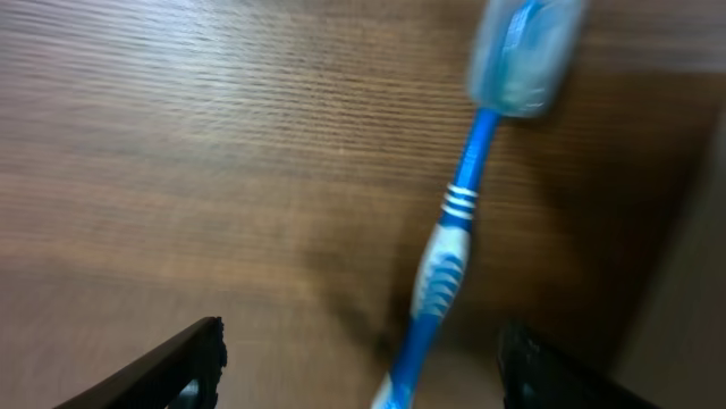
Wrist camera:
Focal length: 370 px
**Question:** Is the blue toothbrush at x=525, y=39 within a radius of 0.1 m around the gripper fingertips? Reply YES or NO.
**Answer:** YES

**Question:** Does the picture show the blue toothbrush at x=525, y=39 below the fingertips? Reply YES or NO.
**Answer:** NO

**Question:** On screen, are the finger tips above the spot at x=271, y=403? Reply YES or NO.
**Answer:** YES

